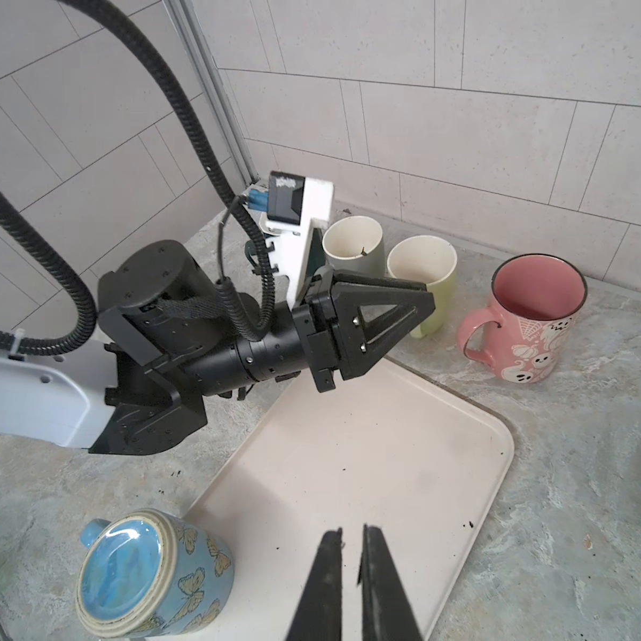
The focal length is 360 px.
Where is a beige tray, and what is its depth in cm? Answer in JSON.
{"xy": [382, 452], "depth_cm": 41.4}
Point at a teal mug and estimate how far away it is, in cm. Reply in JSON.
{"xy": [157, 568], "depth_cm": 28.0}
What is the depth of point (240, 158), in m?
0.808
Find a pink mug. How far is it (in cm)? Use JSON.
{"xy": [538, 288], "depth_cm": 39.6}
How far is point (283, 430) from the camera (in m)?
0.452
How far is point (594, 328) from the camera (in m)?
0.455
